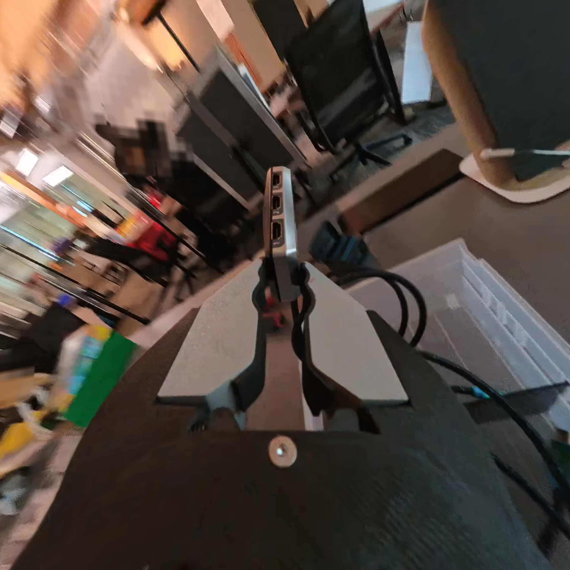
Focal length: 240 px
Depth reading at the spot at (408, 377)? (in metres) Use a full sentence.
From where the picture was taken, the spot at (408, 377) is about 0.07 m away.

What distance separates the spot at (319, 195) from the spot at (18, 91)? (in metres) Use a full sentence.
The spot at (319, 195) and the spot at (18, 91) sit about 5.80 m from each other.

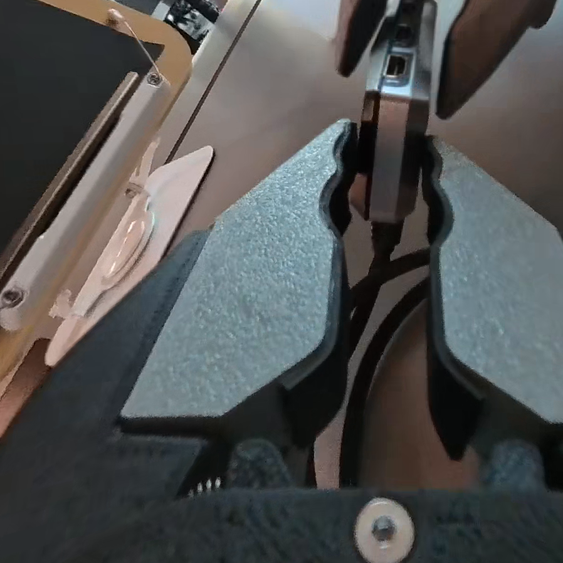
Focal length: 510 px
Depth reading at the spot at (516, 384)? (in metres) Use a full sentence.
From where the picture was taken, the spot at (516, 384) is about 0.07 m away.

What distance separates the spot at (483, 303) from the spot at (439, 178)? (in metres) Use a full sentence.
The spot at (483, 303) and the spot at (439, 178) sit about 0.04 m from each other.

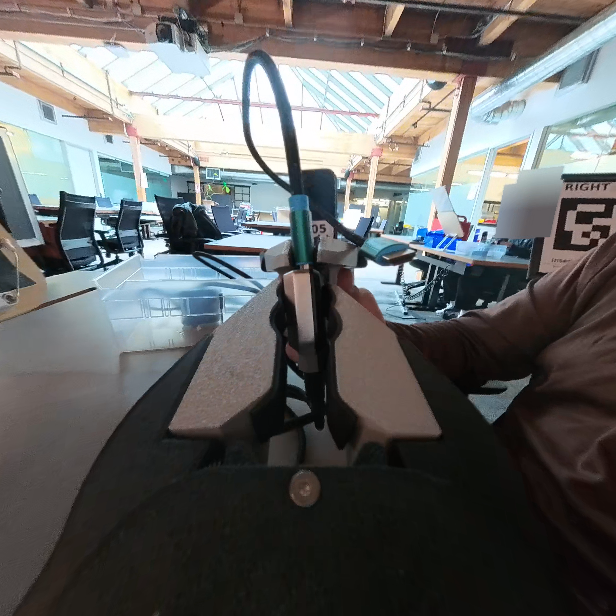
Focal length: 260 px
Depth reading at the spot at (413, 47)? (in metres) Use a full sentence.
From where the picture was taken, the spot at (413, 47) is about 3.33 m away.

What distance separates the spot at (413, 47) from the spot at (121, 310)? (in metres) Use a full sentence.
The spot at (413, 47) and the spot at (121, 310) sit about 4.77 m from each other.

